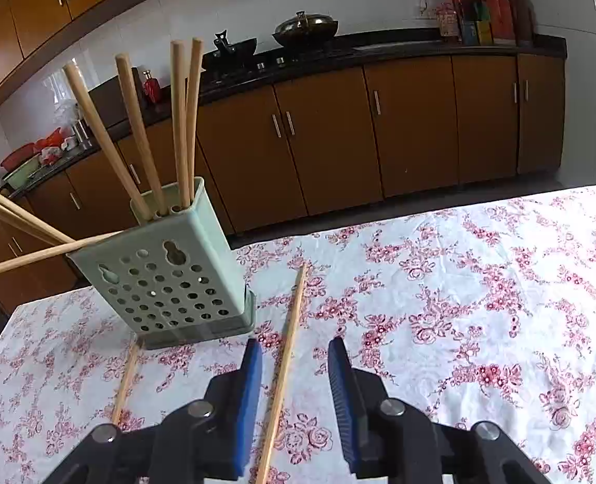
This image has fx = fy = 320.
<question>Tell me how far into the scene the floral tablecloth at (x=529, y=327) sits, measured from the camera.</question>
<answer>About 0.222 m from the camera.</answer>
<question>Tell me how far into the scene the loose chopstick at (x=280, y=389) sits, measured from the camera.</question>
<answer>About 0.235 m from the camera.</answer>
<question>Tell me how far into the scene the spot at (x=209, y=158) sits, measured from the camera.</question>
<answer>About 1.365 m from the camera.</answer>
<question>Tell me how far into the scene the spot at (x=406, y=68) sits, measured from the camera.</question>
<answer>About 1.160 m from the camera.</answer>
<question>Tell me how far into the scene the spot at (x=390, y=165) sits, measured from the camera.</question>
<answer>About 1.425 m from the camera.</answer>
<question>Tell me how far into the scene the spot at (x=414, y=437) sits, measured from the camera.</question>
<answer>About 0.063 m from the camera.</answer>
